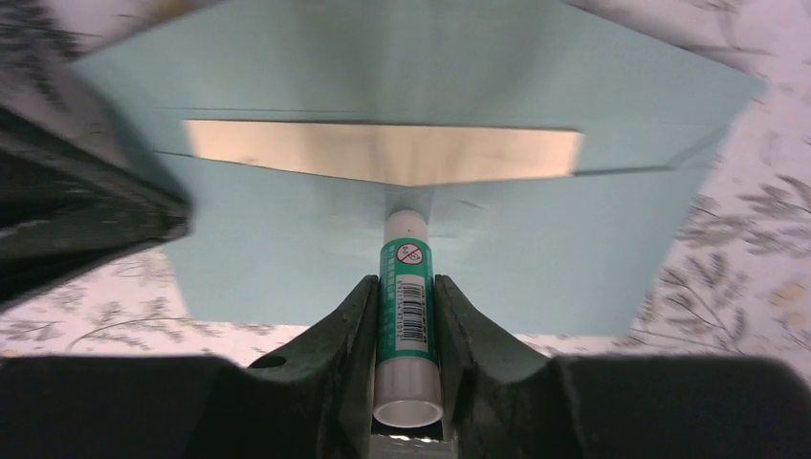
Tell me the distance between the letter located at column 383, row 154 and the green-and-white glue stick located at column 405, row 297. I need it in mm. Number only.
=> 54
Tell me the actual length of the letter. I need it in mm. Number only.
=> 143
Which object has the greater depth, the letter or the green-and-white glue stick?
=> letter
